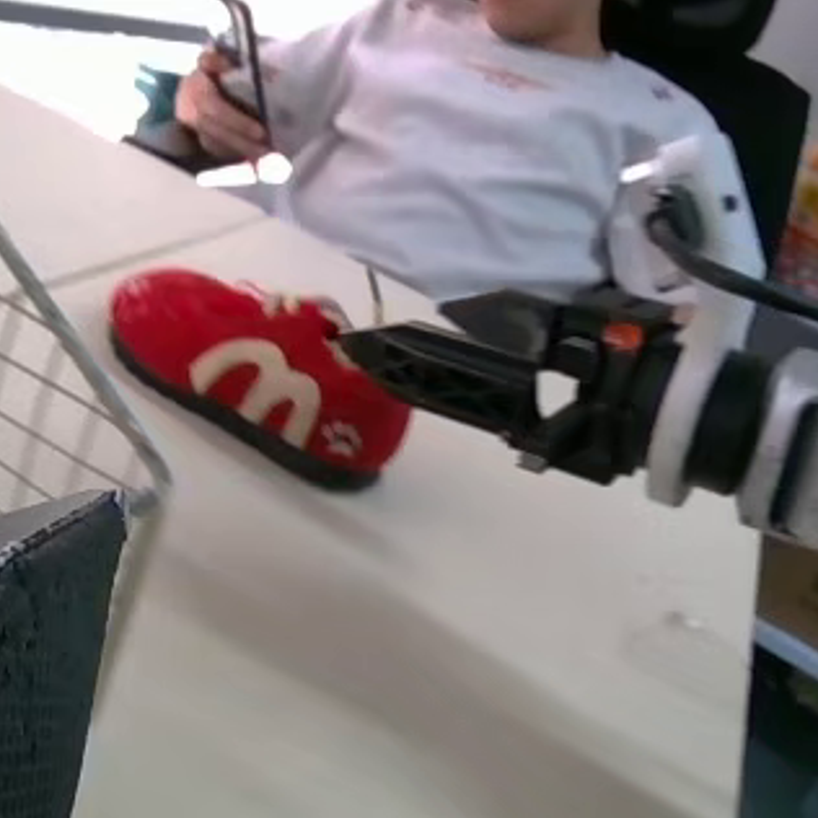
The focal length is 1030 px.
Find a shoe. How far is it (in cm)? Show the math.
Location: (242, 355)
Endpoints: (131, 280), (402, 442)
Apparent size = sqrt((402 - 131)^2 + (442 - 280)^2) = 316 px
Physical size ≈ 15.1 cm
Depth = focal length * physical size / apparent size = 1030 * 15.1 / 316 = 49.2 cm
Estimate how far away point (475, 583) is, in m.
0.439
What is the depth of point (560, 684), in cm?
40.0
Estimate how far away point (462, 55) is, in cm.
107.4
